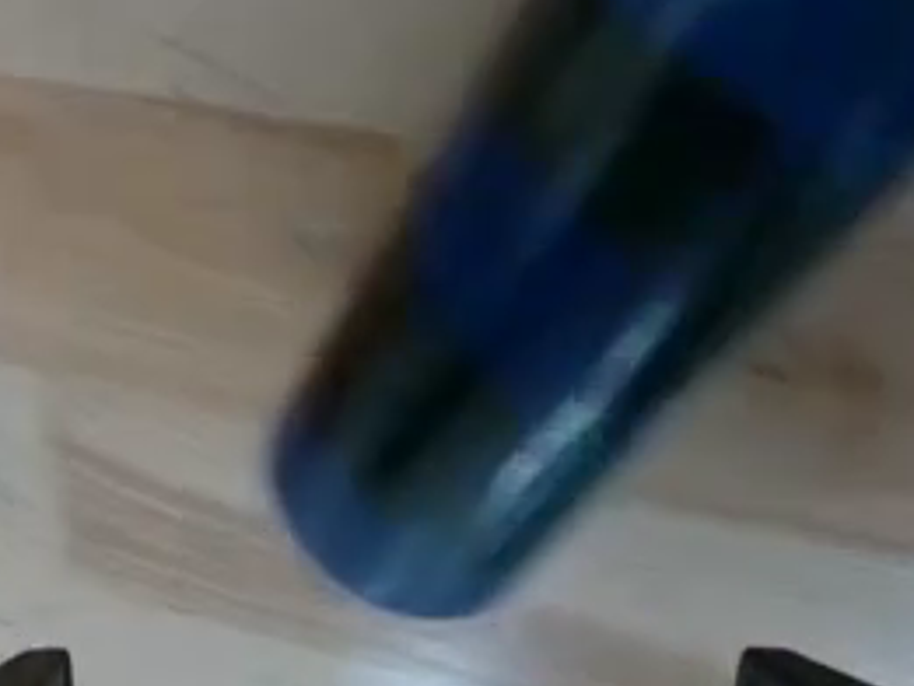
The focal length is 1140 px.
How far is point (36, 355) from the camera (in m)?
0.16
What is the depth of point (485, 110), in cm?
10.0
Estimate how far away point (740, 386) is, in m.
0.13
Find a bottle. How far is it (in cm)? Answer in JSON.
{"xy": [789, 5], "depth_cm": 8.0}
